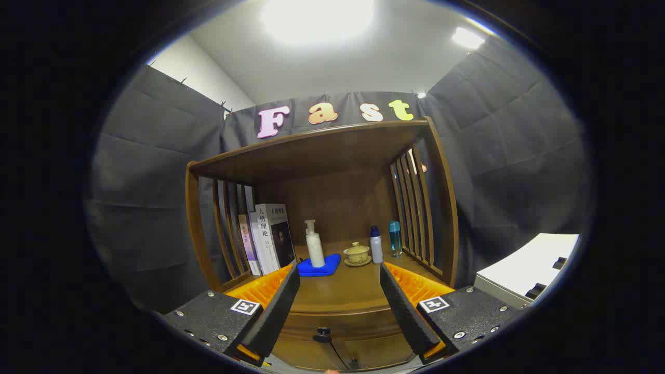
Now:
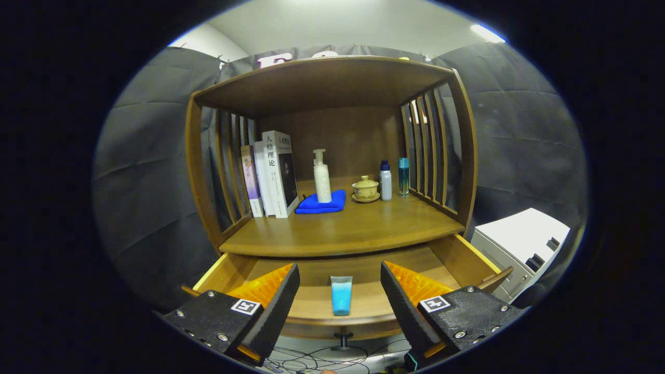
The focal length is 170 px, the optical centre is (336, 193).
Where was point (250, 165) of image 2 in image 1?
[247, 233]
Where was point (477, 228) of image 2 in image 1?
[478, 273]
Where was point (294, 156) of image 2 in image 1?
[291, 222]
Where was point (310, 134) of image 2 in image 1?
[305, 201]
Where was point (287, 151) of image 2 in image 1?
[281, 220]
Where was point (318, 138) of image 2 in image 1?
[312, 205]
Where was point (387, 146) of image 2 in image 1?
[378, 208]
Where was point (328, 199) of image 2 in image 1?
[321, 264]
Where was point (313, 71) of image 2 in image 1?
[290, 149]
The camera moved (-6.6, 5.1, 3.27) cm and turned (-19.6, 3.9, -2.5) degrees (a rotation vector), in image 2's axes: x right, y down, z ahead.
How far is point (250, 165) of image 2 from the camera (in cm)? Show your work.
Match in image 1: (247, 233)
Lens distortion: too large to triangulate
Depth by eye: about 42.4 cm
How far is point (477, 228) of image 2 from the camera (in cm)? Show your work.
Match in image 1: (478, 273)
Lens distortion: too large to triangulate
Depth by eye: about 50.5 cm
